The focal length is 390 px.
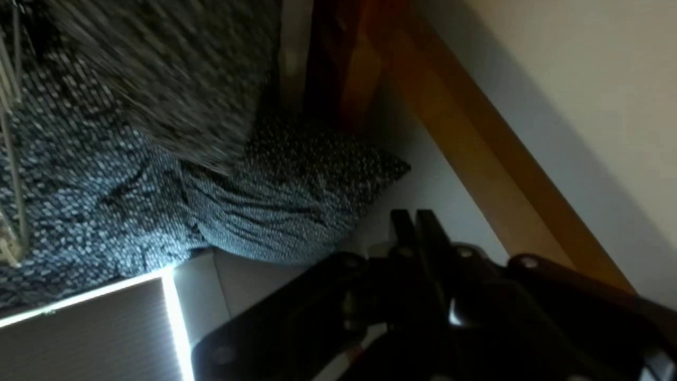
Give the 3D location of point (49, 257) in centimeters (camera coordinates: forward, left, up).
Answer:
(103.7, 77.7, -17.4)

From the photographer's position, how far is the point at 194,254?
4.643 ft

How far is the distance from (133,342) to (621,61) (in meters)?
1.502

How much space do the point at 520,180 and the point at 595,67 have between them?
162 millimetres

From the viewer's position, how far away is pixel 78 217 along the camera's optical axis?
36.66 inches

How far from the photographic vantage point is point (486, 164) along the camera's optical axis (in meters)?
0.492

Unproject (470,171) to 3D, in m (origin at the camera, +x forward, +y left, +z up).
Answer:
(0.519, -0.173, 0.028)

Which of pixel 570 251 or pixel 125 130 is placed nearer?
pixel 570 251

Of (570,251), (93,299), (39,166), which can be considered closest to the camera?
(570,251)

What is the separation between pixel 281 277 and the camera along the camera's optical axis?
4.828ft

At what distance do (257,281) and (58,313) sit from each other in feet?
2.157

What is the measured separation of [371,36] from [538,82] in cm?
27.3

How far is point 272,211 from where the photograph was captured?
916mm

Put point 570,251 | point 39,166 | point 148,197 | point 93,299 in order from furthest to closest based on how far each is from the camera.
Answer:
point 93,299, point 148,197, point 39,166, point 570,251

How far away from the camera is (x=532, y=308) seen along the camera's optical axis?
93mm

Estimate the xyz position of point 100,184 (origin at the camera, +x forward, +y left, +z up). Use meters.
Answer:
(0.845, 0.524, 0.017)

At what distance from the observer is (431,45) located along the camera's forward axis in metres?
0.573

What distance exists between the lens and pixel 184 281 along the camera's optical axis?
4.607 ft

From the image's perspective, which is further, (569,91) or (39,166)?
(39,166)

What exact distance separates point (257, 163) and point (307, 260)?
1.486ft

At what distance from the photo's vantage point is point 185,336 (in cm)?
134.4

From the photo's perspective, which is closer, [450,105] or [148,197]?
[450,105]

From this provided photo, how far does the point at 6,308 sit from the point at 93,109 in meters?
0.925
